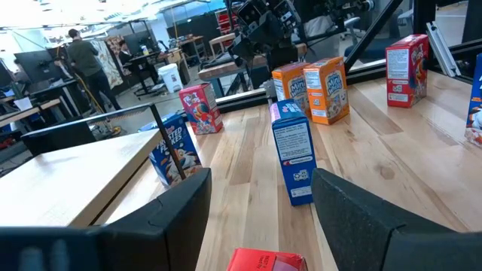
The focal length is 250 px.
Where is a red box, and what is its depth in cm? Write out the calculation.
Position in the image: (407, 53)
Endpoints: (407, 37), (407, 107)
Span in pixels = 107 − 37 = 70 px
Actual span ≈ 13.3 cm
Distance = focal length × actual span ÷ span in pixels = 250 × 13.3 ÷ 70 = 47.5 cm
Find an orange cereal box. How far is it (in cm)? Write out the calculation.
Position in the image: (325, 77)
Endpoints: (322, 59), (331, 124)
Span in pixels = √((331 − 322)² + (124 − 59)²) = 66 px
Actual span ≈ 13.0 cm
Distance = focal length × actual span ÷ span in pixels = 250 × 13.0 ÷ 66 = 49.2 cm
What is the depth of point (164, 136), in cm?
30.3
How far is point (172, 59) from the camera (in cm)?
444.9
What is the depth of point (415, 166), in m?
0.33
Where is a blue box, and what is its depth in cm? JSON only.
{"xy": [290, 125], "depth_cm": 27.5}
